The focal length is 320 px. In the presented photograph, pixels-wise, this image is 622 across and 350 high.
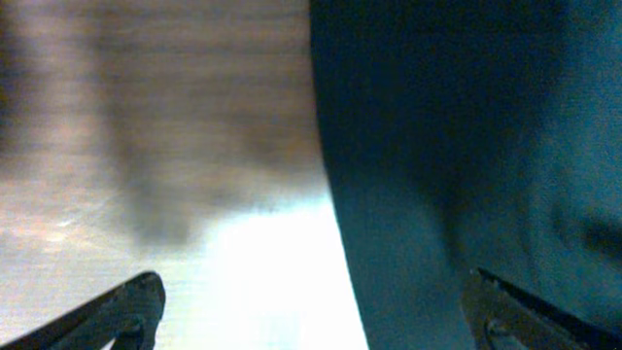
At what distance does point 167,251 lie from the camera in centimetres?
11.3

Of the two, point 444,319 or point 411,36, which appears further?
point 444,319

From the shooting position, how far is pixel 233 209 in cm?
10.7

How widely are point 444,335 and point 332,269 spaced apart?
0.055 meters

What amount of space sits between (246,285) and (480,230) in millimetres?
86

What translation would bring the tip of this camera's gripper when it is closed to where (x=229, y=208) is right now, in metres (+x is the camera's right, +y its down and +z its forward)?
(-0.027, -0.023, 0.012)

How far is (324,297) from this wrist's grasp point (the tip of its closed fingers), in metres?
0.027

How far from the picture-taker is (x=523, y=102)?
0.095 m

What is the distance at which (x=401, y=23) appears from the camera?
0.088 m

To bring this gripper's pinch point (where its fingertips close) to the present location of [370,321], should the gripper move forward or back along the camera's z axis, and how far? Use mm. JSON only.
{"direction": "forward", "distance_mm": 27}

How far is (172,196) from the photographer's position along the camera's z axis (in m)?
0.106

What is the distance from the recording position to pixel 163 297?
3.81 inches

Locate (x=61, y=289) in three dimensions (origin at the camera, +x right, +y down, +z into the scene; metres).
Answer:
(-0.096, 0.043, 0.119)

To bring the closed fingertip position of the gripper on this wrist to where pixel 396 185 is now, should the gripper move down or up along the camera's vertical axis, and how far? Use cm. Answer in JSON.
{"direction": "up", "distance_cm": 3.1}

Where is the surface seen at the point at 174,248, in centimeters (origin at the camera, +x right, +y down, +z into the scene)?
(-5.0, 2.6, 11.2)

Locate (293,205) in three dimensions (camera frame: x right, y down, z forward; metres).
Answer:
(-0.007, 0.010, 0.107)

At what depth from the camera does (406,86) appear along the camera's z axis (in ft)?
0.307

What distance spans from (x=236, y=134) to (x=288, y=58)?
0.028m

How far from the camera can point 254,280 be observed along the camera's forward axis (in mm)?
117

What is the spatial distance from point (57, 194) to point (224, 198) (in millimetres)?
57

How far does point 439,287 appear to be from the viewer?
0.384 feet

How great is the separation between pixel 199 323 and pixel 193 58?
0.098 m

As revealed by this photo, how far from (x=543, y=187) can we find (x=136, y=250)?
14.2cm

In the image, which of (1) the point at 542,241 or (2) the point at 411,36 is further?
(1) the point at 542,241

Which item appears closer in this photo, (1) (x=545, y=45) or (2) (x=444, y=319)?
(1) (x=545, y=45)
